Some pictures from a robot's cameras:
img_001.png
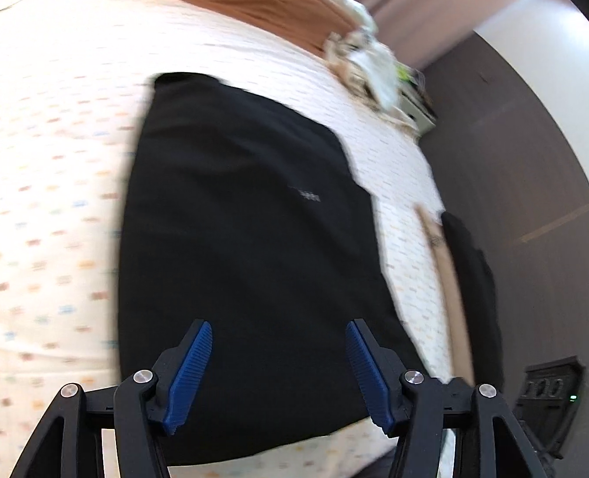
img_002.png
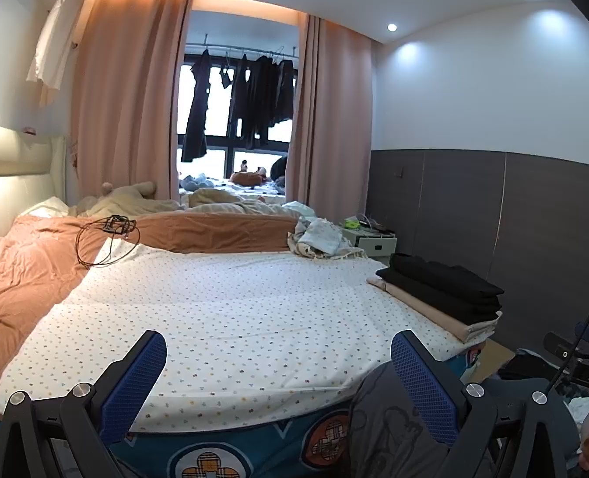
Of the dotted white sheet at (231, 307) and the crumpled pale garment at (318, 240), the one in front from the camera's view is the dotted white sheet.
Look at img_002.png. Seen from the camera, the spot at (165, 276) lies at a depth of 87.3 centimetres.
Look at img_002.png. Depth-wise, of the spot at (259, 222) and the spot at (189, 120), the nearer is the spot at (259, 222).
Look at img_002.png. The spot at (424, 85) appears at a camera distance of 181.7 centimetres.
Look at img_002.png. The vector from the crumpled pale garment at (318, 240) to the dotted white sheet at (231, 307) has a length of 70.7 centimetres.
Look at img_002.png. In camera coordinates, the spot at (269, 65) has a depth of 227.8 centimetres.
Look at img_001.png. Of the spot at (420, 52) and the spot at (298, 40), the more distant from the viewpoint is the spot at (420, 52).
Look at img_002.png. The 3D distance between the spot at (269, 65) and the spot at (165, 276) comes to 235.5 centimetres.
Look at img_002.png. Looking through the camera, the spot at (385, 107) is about 230.1 centimetres away.
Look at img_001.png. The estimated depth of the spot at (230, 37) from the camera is 43.7 centimetres.
